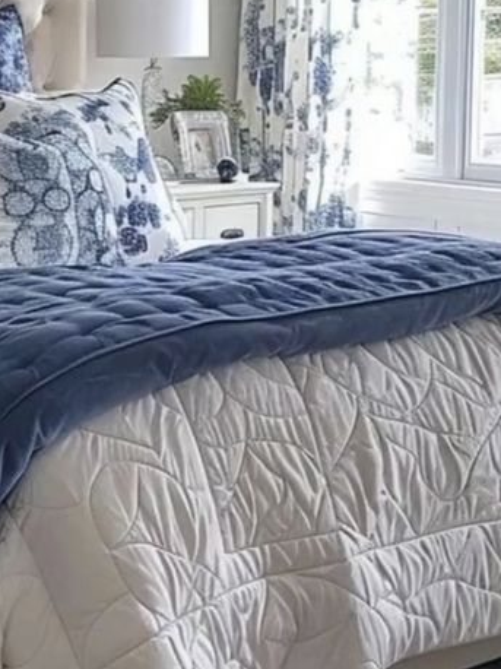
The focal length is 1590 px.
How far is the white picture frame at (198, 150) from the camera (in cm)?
498.8
